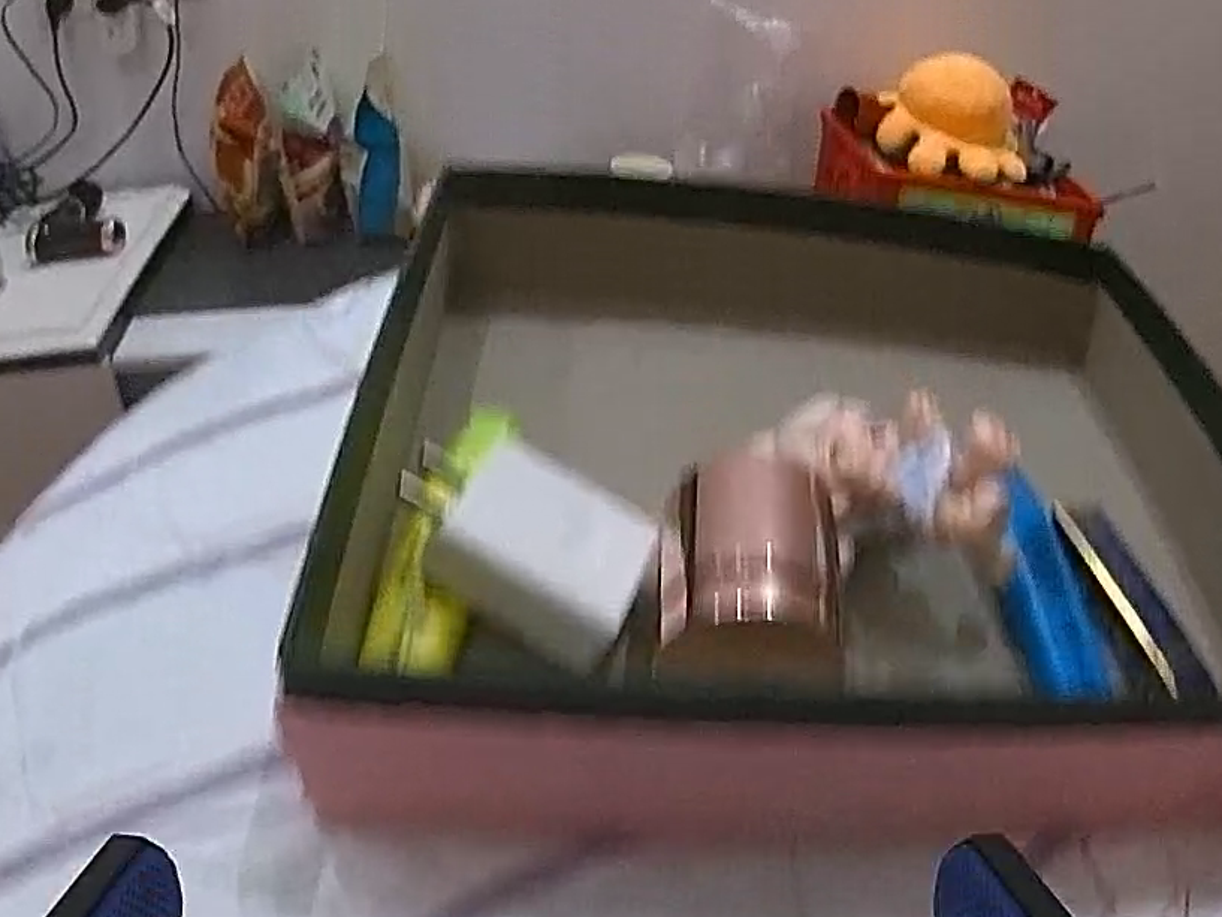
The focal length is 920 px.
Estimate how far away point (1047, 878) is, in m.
0.197
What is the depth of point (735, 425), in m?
0.307
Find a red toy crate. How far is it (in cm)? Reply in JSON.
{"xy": [850, 169], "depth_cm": 98.7}
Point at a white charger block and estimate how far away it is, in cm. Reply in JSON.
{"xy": [534, 548], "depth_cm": 22.3}
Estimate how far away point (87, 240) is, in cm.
94.2
